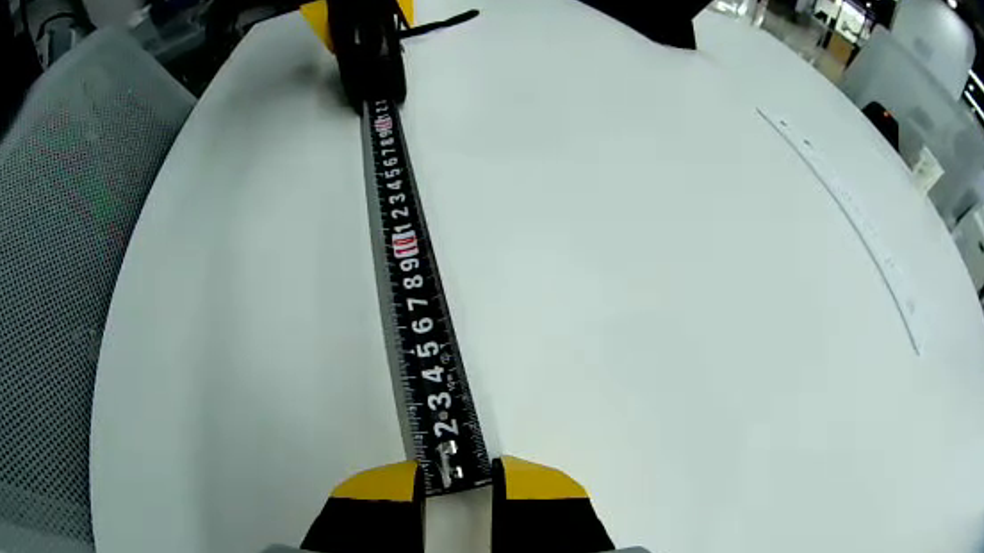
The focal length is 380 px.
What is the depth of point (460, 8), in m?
0.367
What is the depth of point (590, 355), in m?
0.149
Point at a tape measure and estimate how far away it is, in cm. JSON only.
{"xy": [434, 396], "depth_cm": 12.9}
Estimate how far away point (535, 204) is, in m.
0.192
